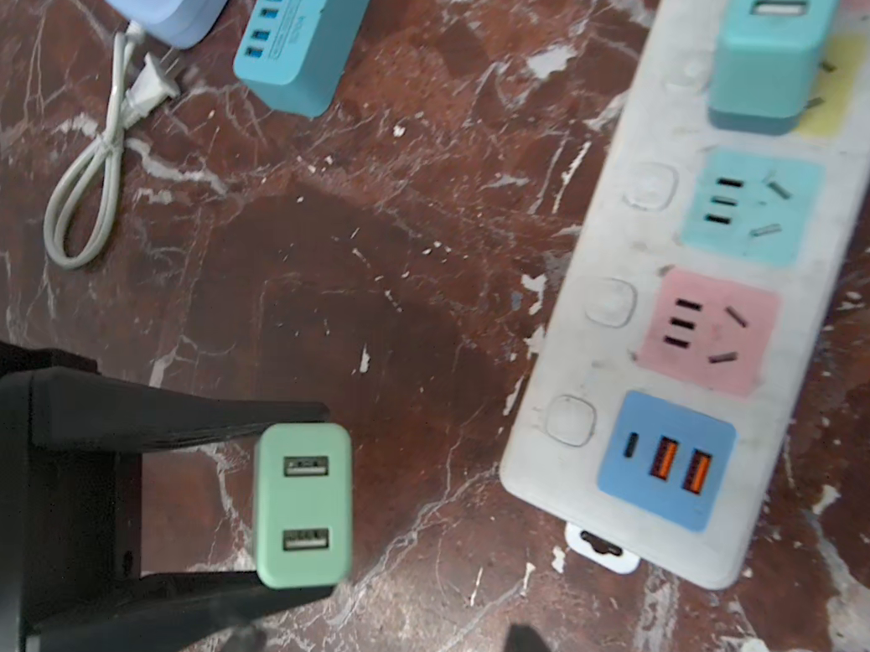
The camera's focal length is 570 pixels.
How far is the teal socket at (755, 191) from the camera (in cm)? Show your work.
Actual size ~ 3.4 cm
Opposite edges: (737, 257), (766, 155)
Size in pixels = sqrt((766 - 737)**2 + (257 - 155)**2) = 106 px
Depth = focal length * actual size / size in pixels = 570 * 3.4 / 106 = 18.3 cm
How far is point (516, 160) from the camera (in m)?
0.264
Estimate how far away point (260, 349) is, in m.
0.311
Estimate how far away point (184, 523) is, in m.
0.312
